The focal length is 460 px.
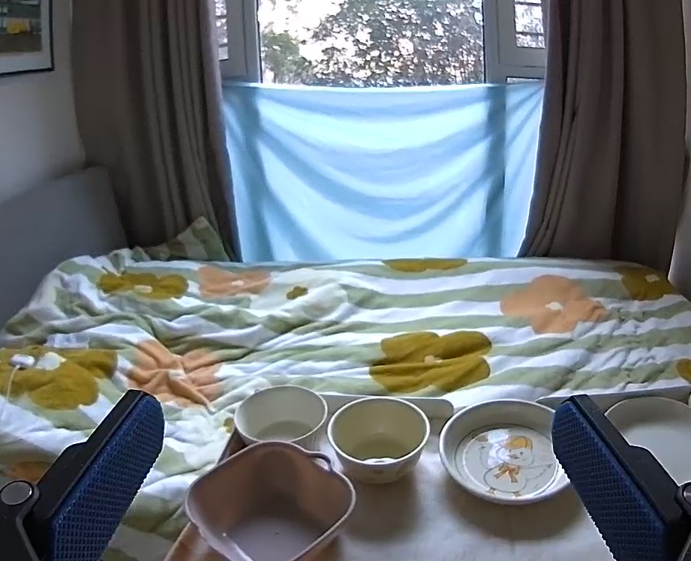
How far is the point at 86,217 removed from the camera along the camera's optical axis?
1.425 m

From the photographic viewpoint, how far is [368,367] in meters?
1.012

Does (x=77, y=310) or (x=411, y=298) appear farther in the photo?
(x=411, y=298)

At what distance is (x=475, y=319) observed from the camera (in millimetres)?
1164

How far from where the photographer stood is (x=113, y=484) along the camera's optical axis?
89mm

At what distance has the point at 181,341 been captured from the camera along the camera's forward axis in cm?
111.5

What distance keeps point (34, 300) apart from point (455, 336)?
1.096 metres

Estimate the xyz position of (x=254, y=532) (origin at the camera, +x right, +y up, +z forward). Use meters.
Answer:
(-0.098, -0.267, 0.432)

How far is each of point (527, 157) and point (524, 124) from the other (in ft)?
0.396

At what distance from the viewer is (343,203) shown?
173.2 centimetres

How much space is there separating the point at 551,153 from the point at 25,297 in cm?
167.9

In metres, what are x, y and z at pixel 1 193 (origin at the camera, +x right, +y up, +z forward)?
(-1.071, 0.258, 1.128)

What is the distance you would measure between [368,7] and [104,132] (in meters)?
1.091

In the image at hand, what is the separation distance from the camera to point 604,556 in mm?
352

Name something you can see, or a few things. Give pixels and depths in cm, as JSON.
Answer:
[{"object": "green-striped quilt", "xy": [361, 323], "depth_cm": 119.4}]

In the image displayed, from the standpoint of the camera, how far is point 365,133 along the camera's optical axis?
162.6 cm

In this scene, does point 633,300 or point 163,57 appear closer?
point 633,300

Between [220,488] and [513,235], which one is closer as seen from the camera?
[220,488]
